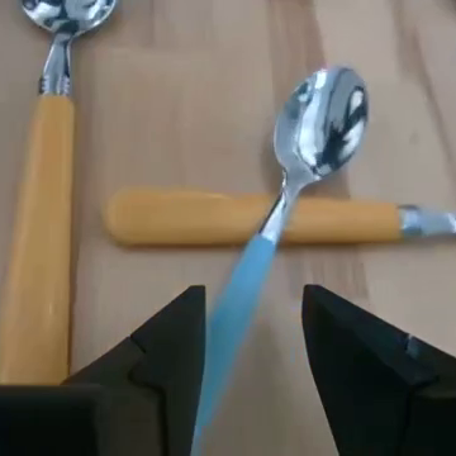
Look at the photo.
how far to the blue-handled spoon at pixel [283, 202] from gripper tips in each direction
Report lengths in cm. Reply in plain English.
Shift 1.2 centimetres to the right, 1.4 centimetres up and 3.9 centimetres forward.
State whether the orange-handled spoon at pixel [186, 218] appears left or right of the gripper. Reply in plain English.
Should be left.
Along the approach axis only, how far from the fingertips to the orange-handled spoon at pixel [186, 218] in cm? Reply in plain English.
It's 3.0 centimetres.
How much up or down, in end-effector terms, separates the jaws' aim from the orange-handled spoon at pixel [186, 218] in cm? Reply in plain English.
Jog 1.2 centimetres up.
